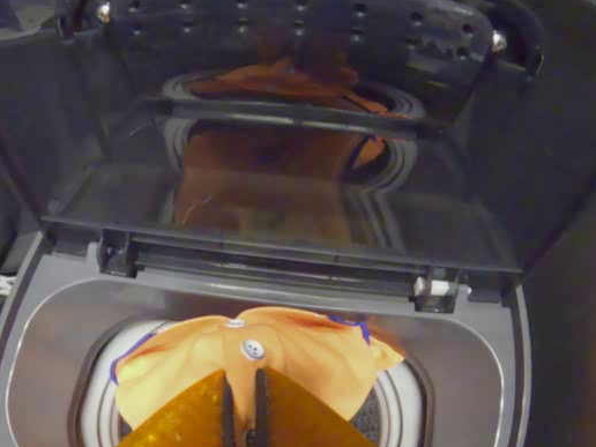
- Identify whichever of the surface at (523, 124) and the surface at (284, 244) lies farther from the camera.
- the surface at (284, 244)
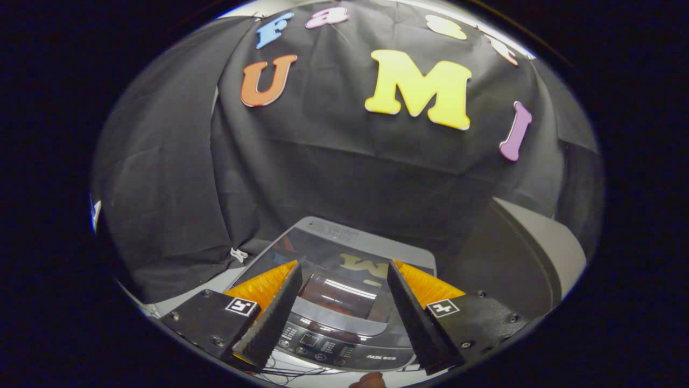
- Identify whichever of the surface at (361, 179) and the surface at (374, 76) lies farther from the camera.
- the surface at (361, 179)
